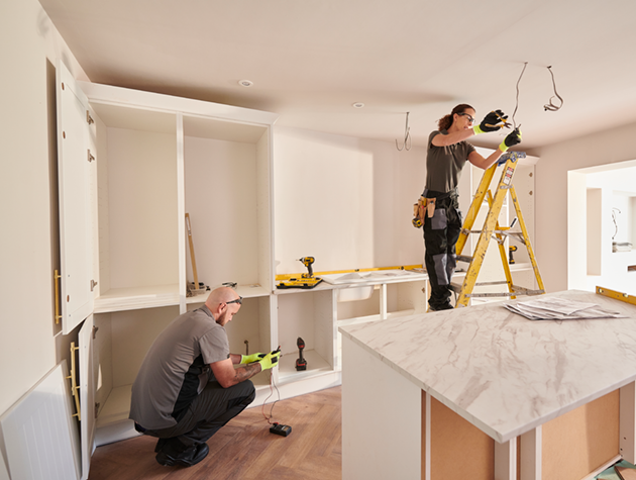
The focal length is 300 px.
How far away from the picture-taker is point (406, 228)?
355cm

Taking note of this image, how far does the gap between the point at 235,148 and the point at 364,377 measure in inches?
91.4

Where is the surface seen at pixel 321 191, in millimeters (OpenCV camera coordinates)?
(36, -499, 3139)

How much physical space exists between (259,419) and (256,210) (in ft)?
5.57

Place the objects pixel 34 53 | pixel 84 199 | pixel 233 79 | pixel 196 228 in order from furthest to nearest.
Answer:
pixel 196 228, pixel 233 79, pixel 84 199, pixel 34 53

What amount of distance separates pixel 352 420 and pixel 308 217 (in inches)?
85.4

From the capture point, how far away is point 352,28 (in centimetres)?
151

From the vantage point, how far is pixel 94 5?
4.42 feet

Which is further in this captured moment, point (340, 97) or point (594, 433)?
point (340, 97)

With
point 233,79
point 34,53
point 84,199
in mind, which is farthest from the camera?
point 233,79

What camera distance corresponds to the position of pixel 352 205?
3287 mm

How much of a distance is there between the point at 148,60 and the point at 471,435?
237cm

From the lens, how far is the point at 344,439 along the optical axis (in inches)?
46.2

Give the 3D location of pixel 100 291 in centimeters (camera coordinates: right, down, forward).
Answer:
(-152, 36, 213)

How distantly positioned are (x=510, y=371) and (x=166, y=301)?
198 centimetres

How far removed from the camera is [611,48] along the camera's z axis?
1.70m

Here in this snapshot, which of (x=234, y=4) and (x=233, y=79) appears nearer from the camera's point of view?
(x=234, y=4)

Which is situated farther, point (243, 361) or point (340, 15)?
point (243, 361)

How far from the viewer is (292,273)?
9.89 ft

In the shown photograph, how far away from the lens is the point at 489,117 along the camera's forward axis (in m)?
1.82

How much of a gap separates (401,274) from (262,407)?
1.72m

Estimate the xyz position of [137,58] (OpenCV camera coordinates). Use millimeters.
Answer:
(-1041, -1050, 1760)

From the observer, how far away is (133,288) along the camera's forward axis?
2328 mm
